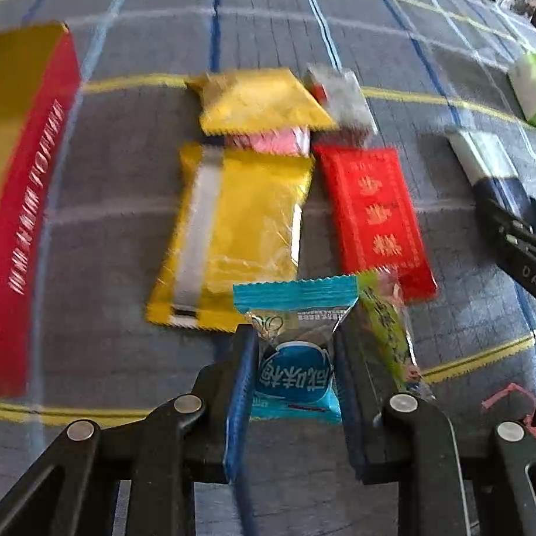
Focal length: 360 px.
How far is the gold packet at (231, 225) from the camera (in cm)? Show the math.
Actual span ≈ 9.4 cm
Edges: (216, 329), (243, 150)
Apparent span = √((243 − 216)² + (329 − 150)²) = 181 px
Distance = focal length × actual span / apparent span = 360 × 9.4 / 181 = 18.7 cm
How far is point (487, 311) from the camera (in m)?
0.215
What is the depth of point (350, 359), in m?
0.094
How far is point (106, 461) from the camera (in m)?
0.060
